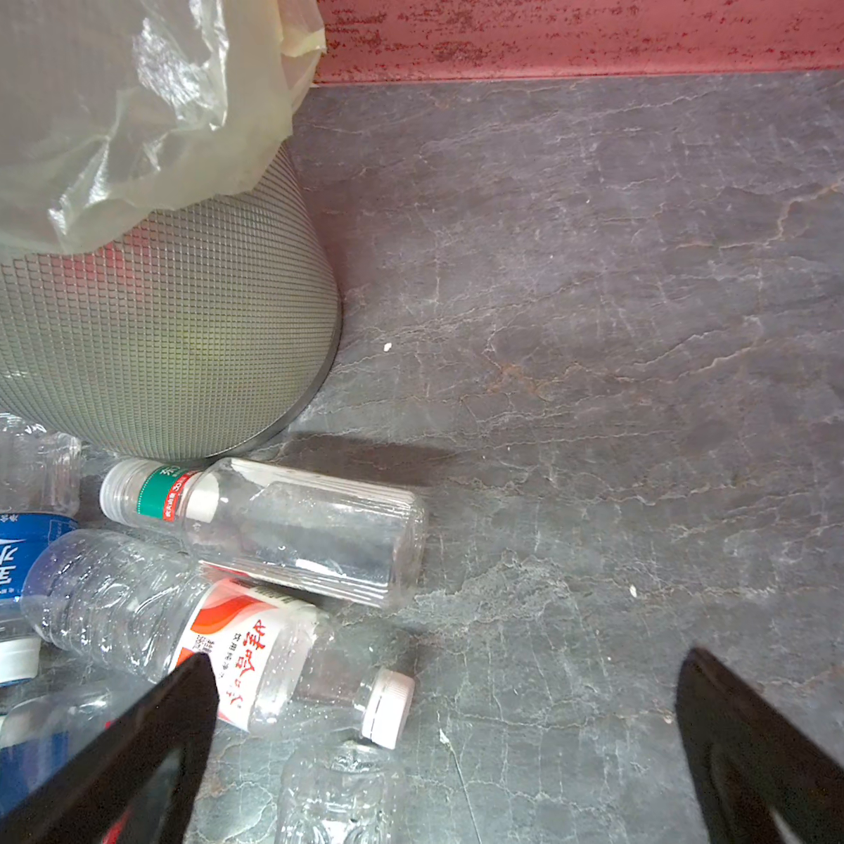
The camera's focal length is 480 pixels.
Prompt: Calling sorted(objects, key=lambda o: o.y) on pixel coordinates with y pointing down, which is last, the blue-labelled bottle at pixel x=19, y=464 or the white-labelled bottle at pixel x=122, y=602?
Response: the white-labelled bottle

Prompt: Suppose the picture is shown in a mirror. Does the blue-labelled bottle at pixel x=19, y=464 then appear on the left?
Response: no

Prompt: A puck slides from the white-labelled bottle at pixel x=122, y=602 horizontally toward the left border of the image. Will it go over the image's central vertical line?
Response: no

